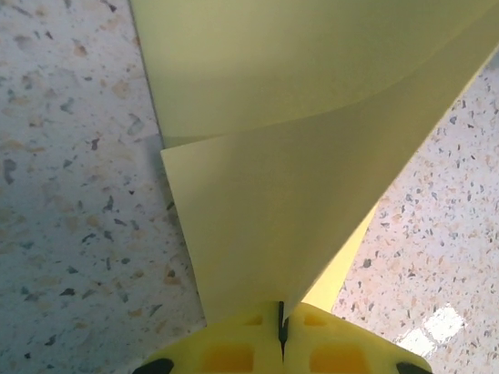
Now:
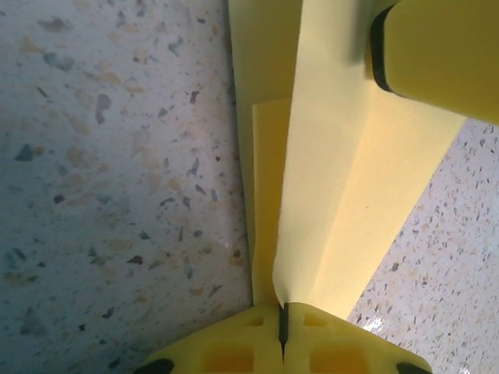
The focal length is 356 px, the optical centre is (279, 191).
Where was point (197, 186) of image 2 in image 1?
[115, 219]
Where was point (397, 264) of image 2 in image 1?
[369, 260]
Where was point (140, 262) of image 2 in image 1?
[73, 293]
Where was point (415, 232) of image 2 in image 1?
[385, 225]
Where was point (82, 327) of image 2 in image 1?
[27, 355]
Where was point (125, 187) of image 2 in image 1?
[44, 232]
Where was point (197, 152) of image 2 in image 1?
[109, 190]
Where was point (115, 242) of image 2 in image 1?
[44, 279]
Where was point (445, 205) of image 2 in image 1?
[419, 191]
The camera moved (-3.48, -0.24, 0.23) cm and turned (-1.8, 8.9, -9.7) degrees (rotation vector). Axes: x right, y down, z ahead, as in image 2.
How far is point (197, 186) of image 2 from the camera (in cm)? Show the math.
Match in image 1: (115, 219)
Lens distortion: small
Without the rotation = (115, 219) rotated by (1.8, -8.9, 9.7) degrees = (41, 174)
Shift in x = 41 − 197 = -156 px
Pixels from centre = 41 − 279 = -238 px
Depth = (focal length × move right − pixels from centre × move ahead) / shift = (356 × (-3.48) − (-238) × 0.23) / (-156) = (-1238.88 − (-54.74)) / (-156) = -1184.14 / (-156) = 7.6 cm
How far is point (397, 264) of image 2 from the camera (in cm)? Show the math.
Match in image 1: (369, 260)
Lens distortion: small
Without the rotation = (369, 260) rotated by (1.8, -8.9, 9.7) degrees = (300, 256)
Shift in x = 300 − 397 = -97 px
Pixels from centre = 300 − 279 = 21 px
Depth = (focal length × move right − pixels from centre × move ahead) / shift = (356 × (-3.48) − 21 × 0.23) / (-97) = (-1238.88 − 4.83) / (-97) = -1243.71 / (-97) = 12.8 cm
